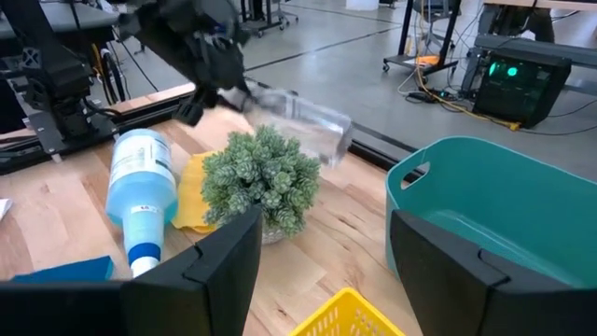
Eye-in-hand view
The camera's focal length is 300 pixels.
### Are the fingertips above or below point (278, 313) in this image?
In the image, the fingertips are above point (278, 313).

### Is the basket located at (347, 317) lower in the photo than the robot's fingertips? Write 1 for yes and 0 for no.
1.

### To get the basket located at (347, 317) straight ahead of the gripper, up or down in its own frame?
In the gripper's own frame, the vertical direction toward the basket located at (347, 317) is down.

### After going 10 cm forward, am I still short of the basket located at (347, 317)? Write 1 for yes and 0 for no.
1

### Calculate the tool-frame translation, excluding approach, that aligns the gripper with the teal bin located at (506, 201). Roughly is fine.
Move the gripper 25 cm to the right and 12 cm down.

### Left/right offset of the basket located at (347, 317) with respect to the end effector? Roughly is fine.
About 4 cm to the right, I think.

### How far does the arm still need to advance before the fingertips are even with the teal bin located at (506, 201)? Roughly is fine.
That'd be 25 cm.

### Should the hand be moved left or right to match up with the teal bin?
The answer is right.

